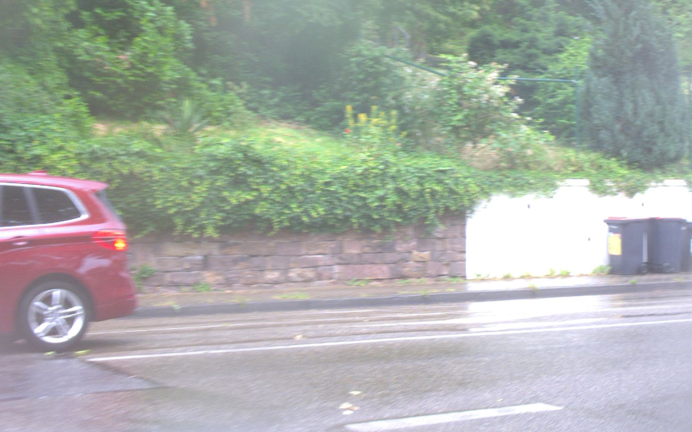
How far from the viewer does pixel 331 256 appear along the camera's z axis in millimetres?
22730

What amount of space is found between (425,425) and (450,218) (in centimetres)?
1522

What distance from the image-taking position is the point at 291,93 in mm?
27847

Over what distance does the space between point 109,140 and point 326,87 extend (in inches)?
352

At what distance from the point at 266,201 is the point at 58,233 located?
9.40 metres

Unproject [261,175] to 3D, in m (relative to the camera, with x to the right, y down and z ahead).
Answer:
(-1.29, -0.62, 21.75)

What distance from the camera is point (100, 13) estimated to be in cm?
2508

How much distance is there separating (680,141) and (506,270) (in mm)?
4887

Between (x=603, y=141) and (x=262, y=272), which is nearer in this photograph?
(x=262, y=272)

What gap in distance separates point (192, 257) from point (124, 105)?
4.70 m

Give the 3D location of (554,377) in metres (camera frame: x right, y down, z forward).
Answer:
(1.58, 1.21, 10.76)

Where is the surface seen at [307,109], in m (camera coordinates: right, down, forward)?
(-0.76, -2.10, 28.34)

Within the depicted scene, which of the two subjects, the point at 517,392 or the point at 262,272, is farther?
the point at 262,272

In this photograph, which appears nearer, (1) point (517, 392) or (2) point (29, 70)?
(1) point (517, 392)

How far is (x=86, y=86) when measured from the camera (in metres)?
25.0

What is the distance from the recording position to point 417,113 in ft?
87.6

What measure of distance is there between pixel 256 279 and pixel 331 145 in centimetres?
286

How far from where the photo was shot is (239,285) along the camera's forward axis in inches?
863

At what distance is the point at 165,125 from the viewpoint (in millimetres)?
25183

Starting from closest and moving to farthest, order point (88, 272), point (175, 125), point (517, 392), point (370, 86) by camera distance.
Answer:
1. point (517, 392)
2. point (88, 272)
3. point (175, 125)
4. point (370, 86)

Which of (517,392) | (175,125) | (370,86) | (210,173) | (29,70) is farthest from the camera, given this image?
(370,86)

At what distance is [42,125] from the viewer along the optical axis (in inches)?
799

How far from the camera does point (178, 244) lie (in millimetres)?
21485
